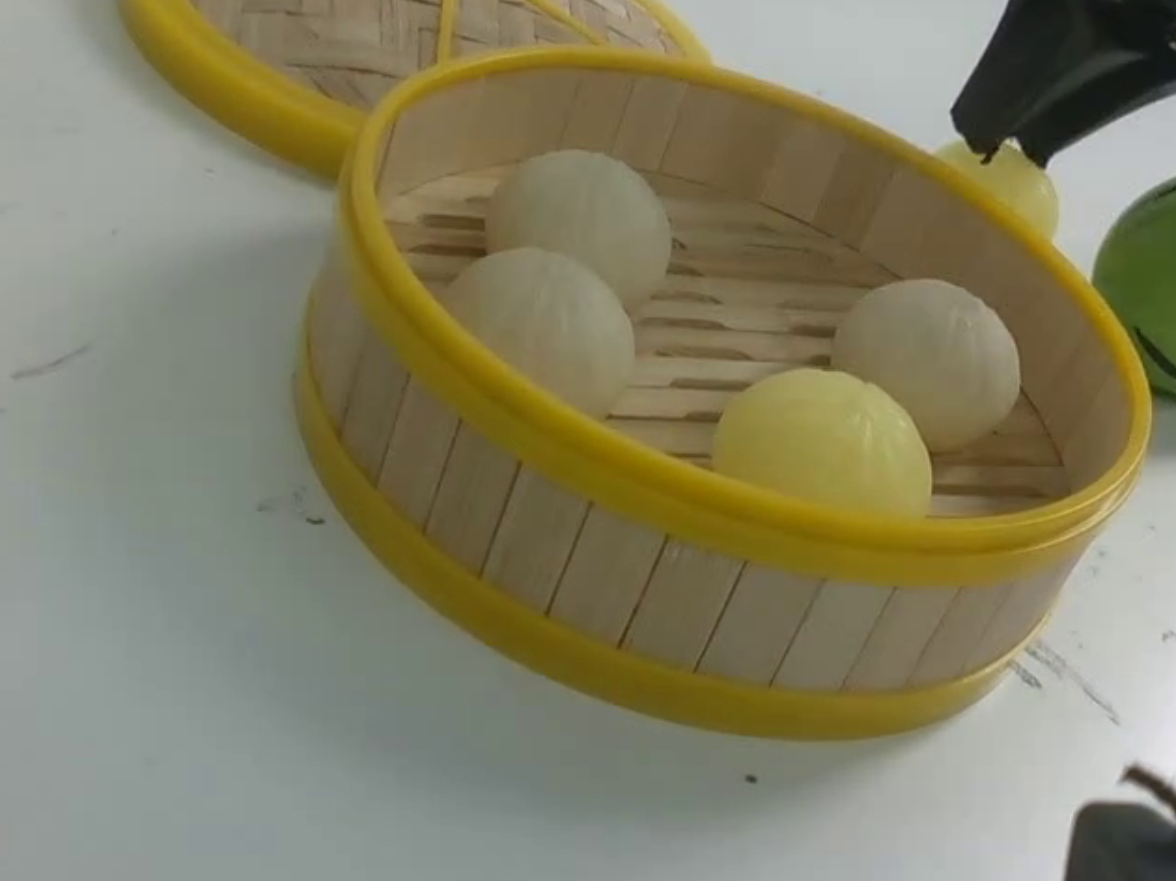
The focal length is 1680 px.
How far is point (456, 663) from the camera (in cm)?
39.0
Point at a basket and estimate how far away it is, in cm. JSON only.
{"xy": [764, 615], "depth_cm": 37.4}
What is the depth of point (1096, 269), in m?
0.575
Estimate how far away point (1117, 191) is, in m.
0.715
